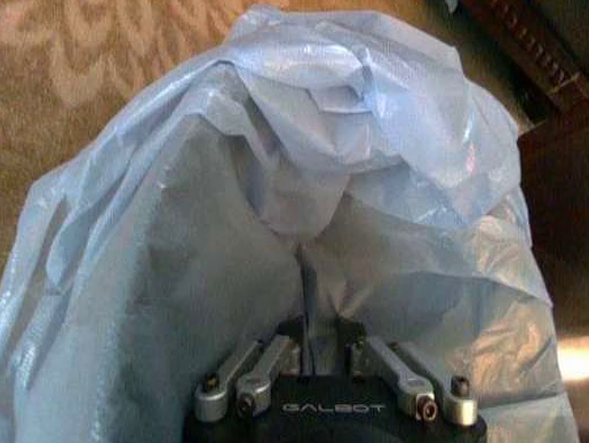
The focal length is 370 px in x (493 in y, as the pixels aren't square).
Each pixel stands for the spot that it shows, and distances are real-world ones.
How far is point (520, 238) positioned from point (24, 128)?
1.181 feet

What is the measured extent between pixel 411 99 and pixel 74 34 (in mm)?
331

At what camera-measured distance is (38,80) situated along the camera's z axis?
31.6 centimetres

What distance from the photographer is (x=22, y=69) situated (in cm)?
31.1

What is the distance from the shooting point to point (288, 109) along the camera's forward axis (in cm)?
13.7

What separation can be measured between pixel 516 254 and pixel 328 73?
0.127 meters

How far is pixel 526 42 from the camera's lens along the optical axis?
806 mm

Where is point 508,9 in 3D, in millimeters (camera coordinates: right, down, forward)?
(437, -324, 740)

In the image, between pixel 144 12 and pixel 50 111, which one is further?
pixel 144 12

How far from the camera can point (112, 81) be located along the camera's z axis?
0.354 m

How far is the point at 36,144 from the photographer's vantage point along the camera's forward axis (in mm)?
306

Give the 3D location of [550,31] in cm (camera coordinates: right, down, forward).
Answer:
(56.1, -31.1, 79.0)

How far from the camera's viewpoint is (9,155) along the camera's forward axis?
29.3 centimetres

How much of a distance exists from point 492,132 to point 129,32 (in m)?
0.351

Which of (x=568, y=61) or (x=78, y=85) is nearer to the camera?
(x=78, y=85)

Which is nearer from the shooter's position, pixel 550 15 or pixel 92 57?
pixel 92 57

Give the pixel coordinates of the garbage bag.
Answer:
(310,216)

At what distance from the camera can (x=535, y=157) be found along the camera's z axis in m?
0.457
